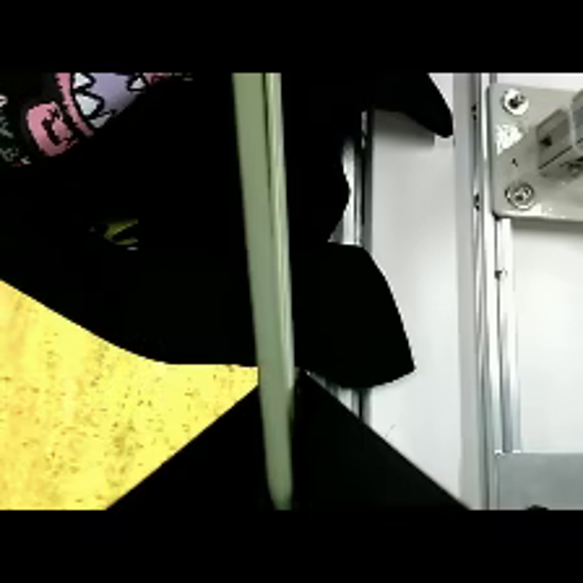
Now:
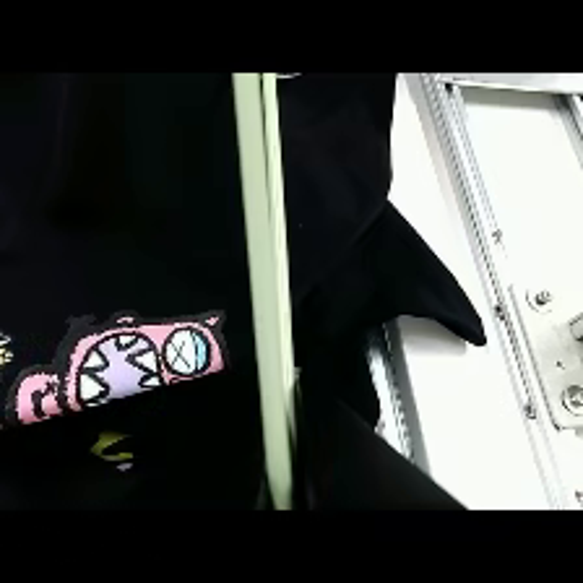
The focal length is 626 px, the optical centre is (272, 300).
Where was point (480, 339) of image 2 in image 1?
[446, 132]
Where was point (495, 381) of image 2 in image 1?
[453, 172]
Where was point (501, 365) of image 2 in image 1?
[463, 160]
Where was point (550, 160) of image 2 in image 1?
out of view
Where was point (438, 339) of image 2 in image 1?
[409, 129]
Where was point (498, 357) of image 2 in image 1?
[463, 152]
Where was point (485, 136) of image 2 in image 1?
out of view
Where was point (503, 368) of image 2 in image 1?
[465, 162]
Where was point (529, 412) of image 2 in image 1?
[476, 201]
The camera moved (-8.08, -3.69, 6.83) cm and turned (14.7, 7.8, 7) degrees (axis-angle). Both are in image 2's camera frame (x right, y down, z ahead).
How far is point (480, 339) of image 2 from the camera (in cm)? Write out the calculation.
Same point in image 1: (446, 132)
Lens distortion: small
Without the rotation = (446, 132) rotated by (-14.7, -7.8, -7) degrees = (341, 285)
Parallax in x = 341 - 480 = -139 px
Pixels from centre = 341 - 272 = 69 px
Depth = (focal length * move right - pixels from centre * move ahead) / parallax = (626 * (-8.08) - 69 * 6.83) / (-139) = (-5058.08 - 471.27) / (-139) = -5529.35 / (-139) = 39.8 cm
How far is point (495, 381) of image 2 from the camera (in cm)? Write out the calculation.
Same point in image 1: (453, 172)
Lens distortion: small
Without the rotation = (453, 172) rotated by (-14.7, -7.8, -7) degrees = (354, 321)
Parallax in x = 354 - 495 = -141 px
Pixels from centre = 354 - 272 = 82 px
Depth = (focal length * move right - pixels from centre * move ahead) / parallax = (626 * (-8.08) - 82 * 6.83) / (-141) = (-5058.08 - 560.06) / (-141) = -5618.14 / (-141) = 39.8 cm
